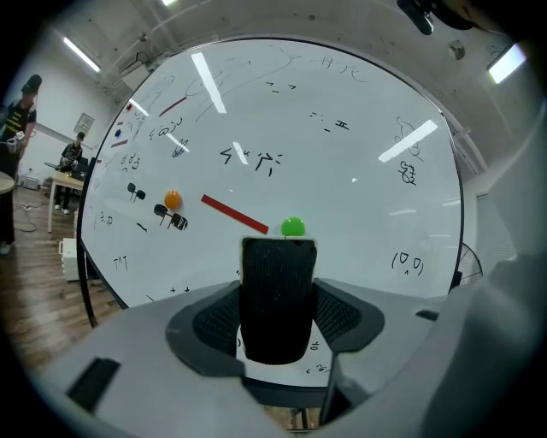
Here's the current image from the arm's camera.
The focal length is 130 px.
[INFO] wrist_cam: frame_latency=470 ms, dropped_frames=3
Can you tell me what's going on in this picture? A fisheye view shows a gripper holding a dark block-like object in front of a whiteboard with scribbles and colorful round and strip-shaped pieces, while two people are off to the left.
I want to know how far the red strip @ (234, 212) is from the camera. Close to 0.170 m.
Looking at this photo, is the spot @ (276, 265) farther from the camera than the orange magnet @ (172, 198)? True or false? false
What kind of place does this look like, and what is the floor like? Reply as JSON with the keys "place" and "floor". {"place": "indoor room, like an office or lab", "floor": "brown, wood-look"}
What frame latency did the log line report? 470 ms
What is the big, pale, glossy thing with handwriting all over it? A whiteboard
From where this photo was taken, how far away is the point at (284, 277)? 0.078 m or so.
